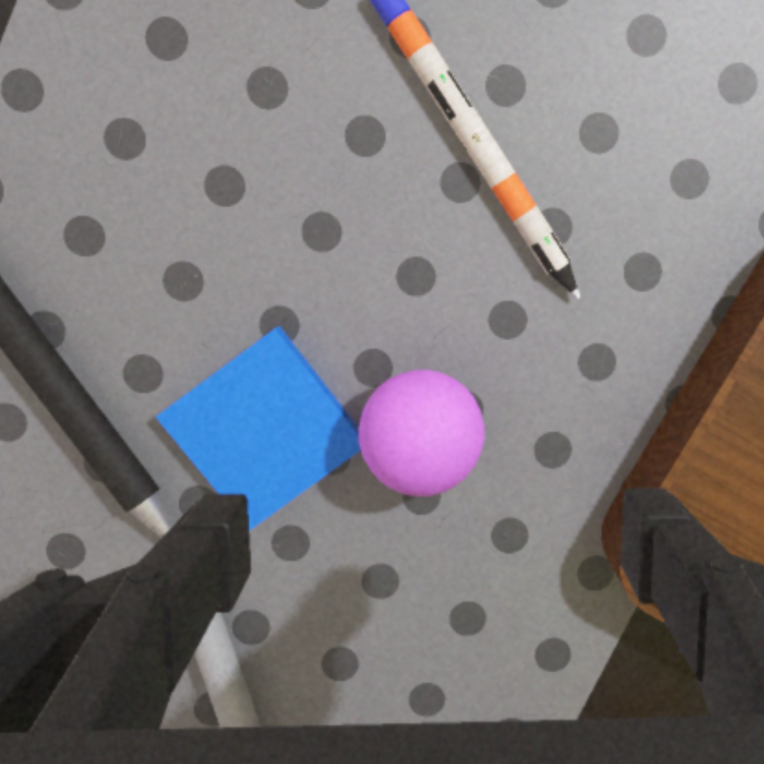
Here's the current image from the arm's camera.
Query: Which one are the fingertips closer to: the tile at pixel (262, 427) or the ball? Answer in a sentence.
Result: Of the ball and the tile at pixel (262, 427), the fingertips are closer to the ball.
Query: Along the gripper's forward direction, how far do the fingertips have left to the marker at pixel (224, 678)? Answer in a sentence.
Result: The remaining forward travel before the fingers are even with the marker at pixel (224, 678) is 9.9 cm.
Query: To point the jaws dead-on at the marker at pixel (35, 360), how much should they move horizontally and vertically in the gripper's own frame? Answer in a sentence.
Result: Centering the claw on the marker at pixel (35, 360) means moving it 13.6 cm to the left and 1.8 cm up.
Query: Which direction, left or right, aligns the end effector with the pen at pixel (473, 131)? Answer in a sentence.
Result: To center on the pen at pixel (473, 131), the arm must translate right.
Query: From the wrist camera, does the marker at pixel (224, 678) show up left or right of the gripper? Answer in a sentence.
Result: In this image, the marker at pixel (224, 678) sits on the gripper's left.
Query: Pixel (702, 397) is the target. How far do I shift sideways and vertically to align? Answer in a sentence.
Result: In the wrist camera view, aligning the jaws with pixel (702, 397) takes a move of 9.2 cm to the right and 0.4 cm up.
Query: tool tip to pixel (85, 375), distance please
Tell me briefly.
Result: The distance separating pixel (85, 375) from the fingertips is 17.0 cm.
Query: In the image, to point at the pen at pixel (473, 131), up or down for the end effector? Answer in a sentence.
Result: Aiming the end effector at the pen at pixel (473, 131) requires, in the camera image, a move up.
